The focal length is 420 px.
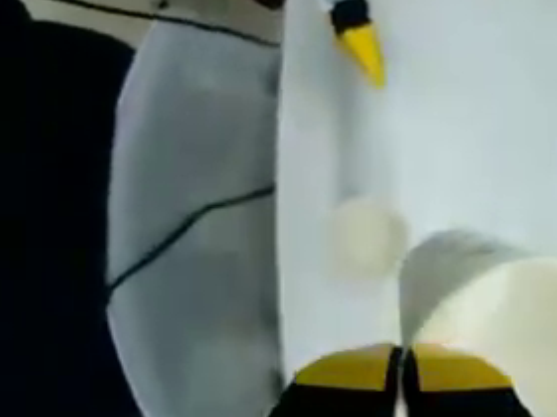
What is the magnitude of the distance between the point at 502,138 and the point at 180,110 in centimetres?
34.4

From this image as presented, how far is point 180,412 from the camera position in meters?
0.384

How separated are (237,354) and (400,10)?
0.437 meters

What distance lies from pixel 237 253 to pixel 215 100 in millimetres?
164

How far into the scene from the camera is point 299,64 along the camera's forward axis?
46.8cm

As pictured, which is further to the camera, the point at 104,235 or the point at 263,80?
the point at 263,80

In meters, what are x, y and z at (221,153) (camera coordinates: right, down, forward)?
(-0.060, -0.055, 0.438)

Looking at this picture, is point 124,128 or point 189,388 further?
point 189,388

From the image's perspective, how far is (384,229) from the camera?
0.359m

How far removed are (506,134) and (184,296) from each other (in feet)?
1.268

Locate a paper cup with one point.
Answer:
(520,322)

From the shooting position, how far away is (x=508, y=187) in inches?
16.35

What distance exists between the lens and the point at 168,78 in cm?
36.8

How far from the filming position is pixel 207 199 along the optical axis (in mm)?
429

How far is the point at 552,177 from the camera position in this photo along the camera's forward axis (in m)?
0.403

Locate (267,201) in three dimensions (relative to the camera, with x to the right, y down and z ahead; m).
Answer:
(-0.013, -0.008, 0.496)

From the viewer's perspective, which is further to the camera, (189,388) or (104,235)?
(189,388)

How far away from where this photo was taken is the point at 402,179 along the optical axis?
17.38 inches
